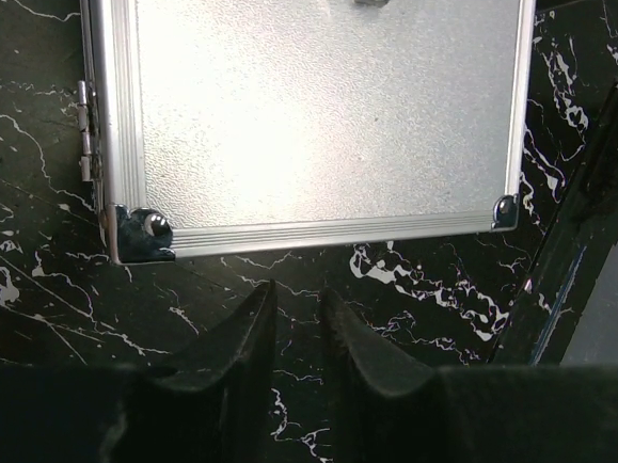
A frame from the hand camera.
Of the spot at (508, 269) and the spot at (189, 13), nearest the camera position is the spot at (189, 13).
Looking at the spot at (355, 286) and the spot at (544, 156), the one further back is the spot at (544, 156).
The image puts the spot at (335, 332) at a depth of 9.9 cm.
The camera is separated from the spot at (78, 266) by 24.3 cm.
